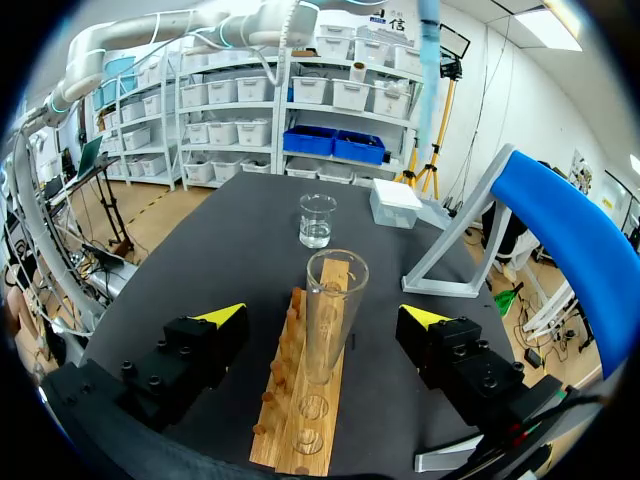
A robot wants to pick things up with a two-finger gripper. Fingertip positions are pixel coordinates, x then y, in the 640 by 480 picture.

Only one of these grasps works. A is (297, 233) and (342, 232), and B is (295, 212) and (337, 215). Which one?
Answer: B

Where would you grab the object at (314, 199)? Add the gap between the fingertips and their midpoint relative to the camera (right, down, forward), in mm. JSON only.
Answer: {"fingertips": [[293, 215], [339, 220]], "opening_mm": 84, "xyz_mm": [-14, -28, 384]}

